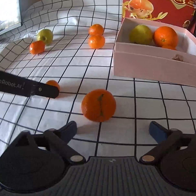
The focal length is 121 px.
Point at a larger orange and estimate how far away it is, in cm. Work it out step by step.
Pixel: (98, 105)
Edges: (80, 105), (116, 105)
Span in the image = 116 - 80 = 36 px
Real span ≈ 4.3 cm
Distance from the camera = focal length · real span / span in the image = 121 · 4.3 / 36 = 14.5 cm
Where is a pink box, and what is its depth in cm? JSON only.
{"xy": [159, 69], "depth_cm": 19.5}
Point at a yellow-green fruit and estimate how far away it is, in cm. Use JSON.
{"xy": [140, 34], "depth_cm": 26.3}
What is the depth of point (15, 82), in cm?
8.7
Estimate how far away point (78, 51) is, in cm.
29.3
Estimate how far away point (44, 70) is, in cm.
24.2
